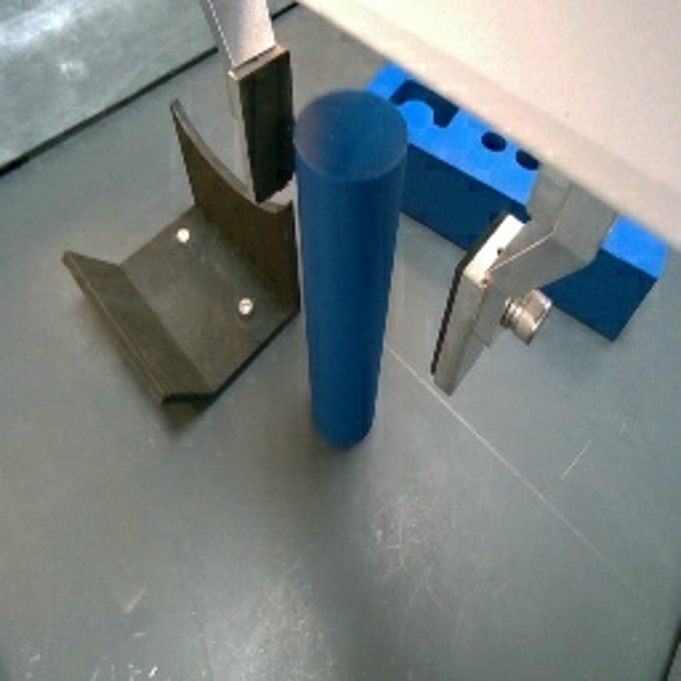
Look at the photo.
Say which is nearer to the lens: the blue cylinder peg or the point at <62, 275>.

the blue cylinder peg

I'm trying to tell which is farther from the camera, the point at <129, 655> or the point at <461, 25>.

the point at <129, 655>

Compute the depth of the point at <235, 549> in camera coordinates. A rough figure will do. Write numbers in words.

twenty-three centimetres

